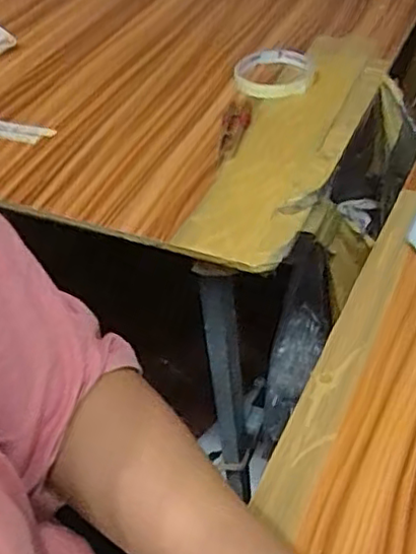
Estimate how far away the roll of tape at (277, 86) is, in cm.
69.9
